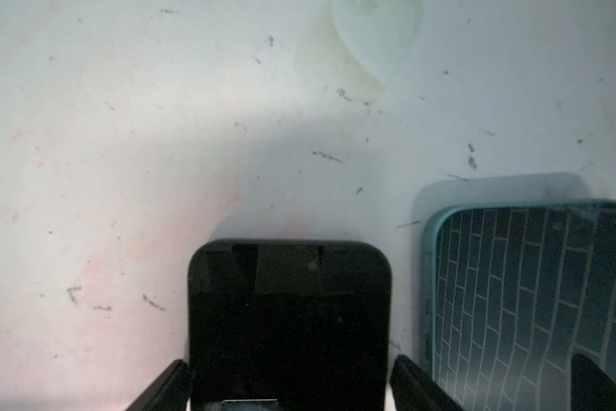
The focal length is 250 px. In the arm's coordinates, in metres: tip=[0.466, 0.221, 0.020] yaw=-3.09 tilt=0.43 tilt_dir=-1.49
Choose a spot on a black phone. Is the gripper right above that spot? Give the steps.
Black phone: at (289, 304)
Going straight down, the gripper lands at: (284, 370)
Error right in the image ≈ 0.001 m
Error up in the image ≈ 0.026 m
Image right, in the arm's axes = (cos(yaw), sin(yaw)) = (cos(-3.09), sin(-3.09)) = (-0.999, -0.052)
Image up, in the arm's axes = (-sin(yaw), cos(yaw)) = (0.052, -0.999)
Move = error right × image right + error up × image up = 0.001 × (-0.999, -0.052) + 0.026 × (0.052, -0.999) = (0.000, -0.026) m
Target = tip + move = (0.466, 0.221) + (0.000, -0.026) = (0.466, 0.195) m
Distance to move = √(0.000² + (-0.026)²) = 0.026 m
Lined up (within 0.02 m)? 0.026 ≥ 0.02, so no
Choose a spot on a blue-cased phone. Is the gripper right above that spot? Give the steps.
Blue-cased phone: at (523, 304)
Going straight down, the gripper lands at: (284, 370)
Error right in the image ≈ 0.086 m
Error up in the image ≈ 0.026 m
Image right, in the arm's axes = (cos(yaw), sin(yaw)) = (cos(-3.09), sin(-3.09)) = (-0.999, -0.052)
Image up, in the arm's axes = (-sin(yaw), cos(yaw)) = (0.052, -0.999)
Move = error right × image right + error up × image up = 0.086 × (-0.999, -0.052) + 0.026 × (0.052, -0.999) = (-0.085, -0.030) m
Target = tip + move = (0.466, 0.221) + (-0.085, -0.030) = (0.381, 0.191) m
Distance to move = √((-0.085)² + (-0.030)²) = 0.090 m
Lined up (within 0.02 m)? 0.090 ≥ 0.02, so no
